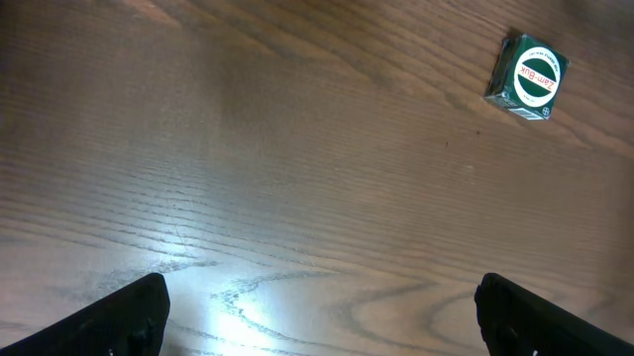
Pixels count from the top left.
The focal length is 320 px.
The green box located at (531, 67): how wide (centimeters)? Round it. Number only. 7
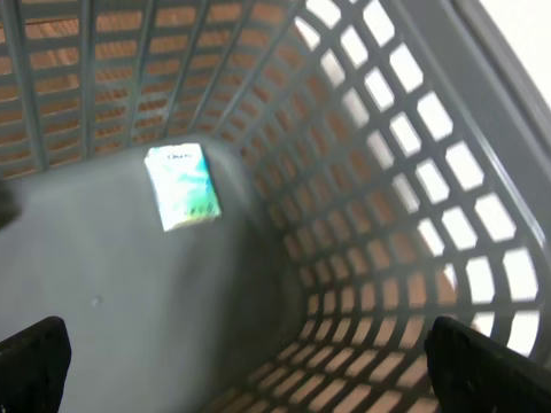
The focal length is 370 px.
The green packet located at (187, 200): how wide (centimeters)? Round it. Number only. 5
